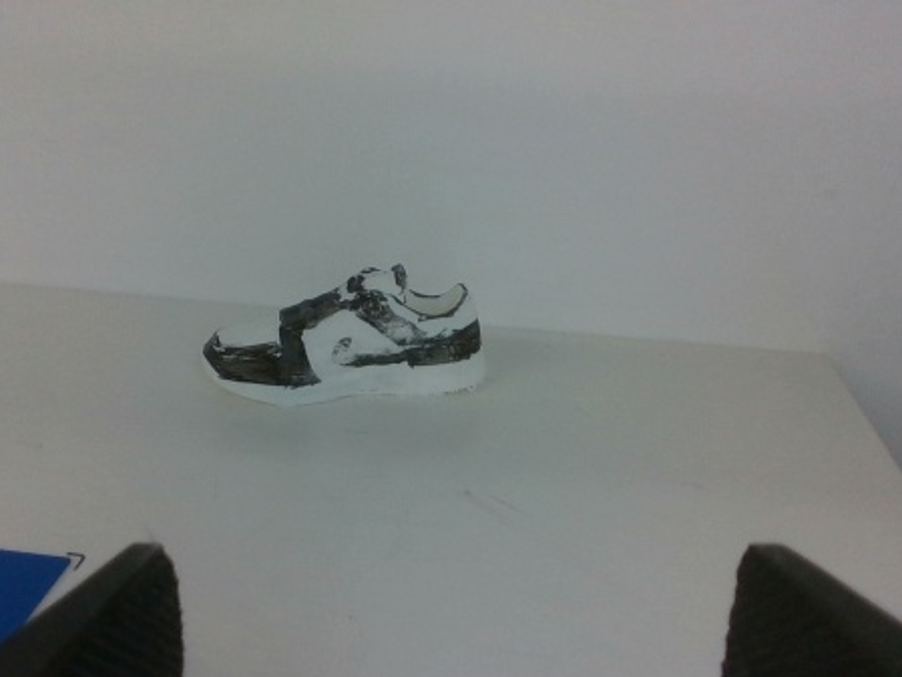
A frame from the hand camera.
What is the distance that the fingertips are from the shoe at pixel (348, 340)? That's about 41.0 cm.
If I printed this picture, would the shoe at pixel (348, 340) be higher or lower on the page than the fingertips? In the picture, the shoe at pixel (348, 340) appears higher than the fingertips.
